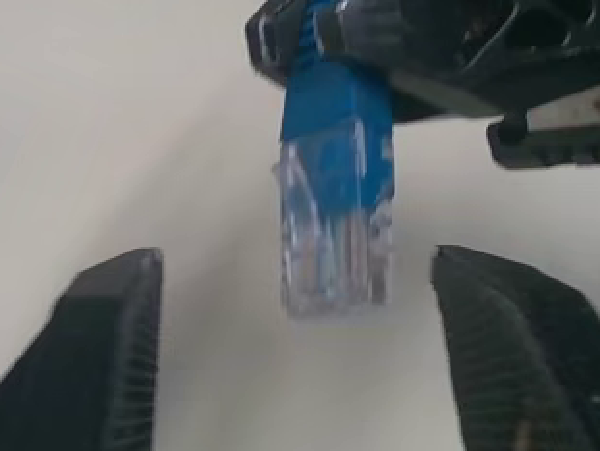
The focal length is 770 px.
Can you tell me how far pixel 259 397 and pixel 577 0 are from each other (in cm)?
14.1

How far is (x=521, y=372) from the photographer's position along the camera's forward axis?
7.5 cm

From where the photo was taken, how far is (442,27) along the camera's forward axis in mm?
107

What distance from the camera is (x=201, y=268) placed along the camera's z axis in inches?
10.08

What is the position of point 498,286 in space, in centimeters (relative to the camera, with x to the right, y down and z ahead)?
(2.1, 0.7, 8.5)

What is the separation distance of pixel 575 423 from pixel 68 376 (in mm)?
44

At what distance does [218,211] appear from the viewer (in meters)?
0.29

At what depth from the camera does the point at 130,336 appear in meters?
0.07

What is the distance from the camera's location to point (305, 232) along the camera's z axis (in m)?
0.10

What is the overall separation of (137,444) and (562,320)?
1.69 inches

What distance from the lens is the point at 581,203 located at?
1.386ft

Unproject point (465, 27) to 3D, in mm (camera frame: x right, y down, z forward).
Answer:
(24, -28, 110)

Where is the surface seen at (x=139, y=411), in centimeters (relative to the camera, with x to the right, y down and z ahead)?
(-1.6, 1.9, 7.5)

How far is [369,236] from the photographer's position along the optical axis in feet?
0.31

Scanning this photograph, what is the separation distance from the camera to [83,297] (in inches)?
3.14

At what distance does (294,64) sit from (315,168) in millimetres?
18

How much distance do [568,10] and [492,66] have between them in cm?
1.6
